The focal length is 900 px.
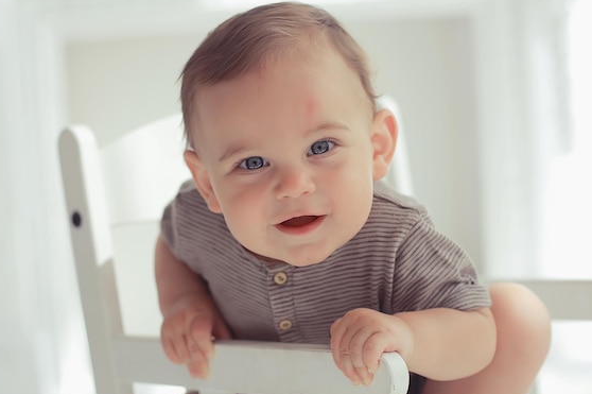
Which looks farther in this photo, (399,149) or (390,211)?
(399,149)

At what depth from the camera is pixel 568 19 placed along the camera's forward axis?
1.68 metres

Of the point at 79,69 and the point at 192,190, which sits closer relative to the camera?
the point at 192,190

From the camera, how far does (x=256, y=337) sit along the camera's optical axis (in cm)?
81

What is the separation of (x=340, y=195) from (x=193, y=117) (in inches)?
5.1

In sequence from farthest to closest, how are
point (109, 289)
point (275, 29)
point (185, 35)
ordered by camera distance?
point (185, 35)
point (109, 289)
point (275, 29)

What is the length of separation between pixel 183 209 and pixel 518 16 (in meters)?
1.14

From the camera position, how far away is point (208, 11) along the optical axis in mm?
1813

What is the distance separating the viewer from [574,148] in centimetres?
170

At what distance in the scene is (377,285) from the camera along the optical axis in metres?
0.75

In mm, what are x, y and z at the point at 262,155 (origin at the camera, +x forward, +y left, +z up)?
(647, 24, 30)

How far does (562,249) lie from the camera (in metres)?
1.77

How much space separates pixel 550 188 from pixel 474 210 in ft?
0.98

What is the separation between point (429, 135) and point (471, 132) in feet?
0.31

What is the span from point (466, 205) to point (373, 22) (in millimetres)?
465

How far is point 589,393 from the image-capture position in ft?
5.70

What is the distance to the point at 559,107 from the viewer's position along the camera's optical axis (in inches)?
68.8

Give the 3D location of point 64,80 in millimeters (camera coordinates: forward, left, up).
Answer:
(1954, 506, 255)

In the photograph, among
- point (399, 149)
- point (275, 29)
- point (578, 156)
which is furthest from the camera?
point (578, 156)

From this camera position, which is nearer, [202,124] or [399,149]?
[202,124]

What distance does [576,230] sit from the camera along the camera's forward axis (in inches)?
68.0

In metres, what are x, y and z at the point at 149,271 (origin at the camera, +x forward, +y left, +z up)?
(1.01, 0.17, -0.08)
